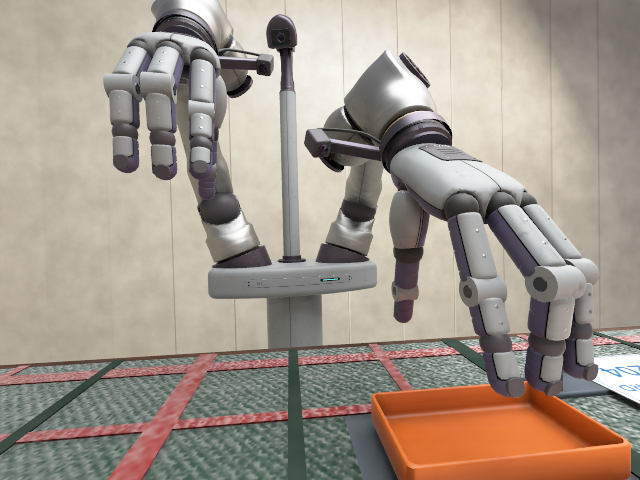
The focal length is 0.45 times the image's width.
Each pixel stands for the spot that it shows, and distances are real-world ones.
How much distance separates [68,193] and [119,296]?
1.841 feet

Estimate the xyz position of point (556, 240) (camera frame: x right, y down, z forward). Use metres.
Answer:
(0.132, 0.000, 0.170)

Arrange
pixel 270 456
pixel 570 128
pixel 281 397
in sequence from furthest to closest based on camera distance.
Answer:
1. pixel 570 128
2. pixel 281 397
3. pixel 270 456

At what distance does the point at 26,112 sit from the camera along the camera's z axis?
57.61 inches

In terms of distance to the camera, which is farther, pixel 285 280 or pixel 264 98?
pixel 264 98

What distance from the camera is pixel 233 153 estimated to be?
156.5cm

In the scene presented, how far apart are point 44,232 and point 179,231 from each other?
0.632m

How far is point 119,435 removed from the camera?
0.241 meters

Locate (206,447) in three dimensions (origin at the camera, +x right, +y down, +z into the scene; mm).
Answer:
(-84, 154, 225)

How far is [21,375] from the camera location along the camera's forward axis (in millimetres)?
349

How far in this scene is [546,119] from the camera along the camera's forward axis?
1739 millimetres

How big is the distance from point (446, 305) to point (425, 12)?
5.295ft

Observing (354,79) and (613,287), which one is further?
(613,287)

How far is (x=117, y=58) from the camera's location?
150.1cm

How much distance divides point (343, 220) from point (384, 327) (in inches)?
37.59

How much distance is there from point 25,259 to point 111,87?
1832 millimetres

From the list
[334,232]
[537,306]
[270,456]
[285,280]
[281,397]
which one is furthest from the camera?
[334,232]

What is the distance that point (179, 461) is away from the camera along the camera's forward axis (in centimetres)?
21.1

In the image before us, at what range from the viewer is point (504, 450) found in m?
0.203

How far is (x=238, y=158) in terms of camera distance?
1.568m

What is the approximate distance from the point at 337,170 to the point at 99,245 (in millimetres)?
1590

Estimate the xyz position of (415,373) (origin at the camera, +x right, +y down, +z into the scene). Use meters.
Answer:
(0.105, 0.147, 0.334)
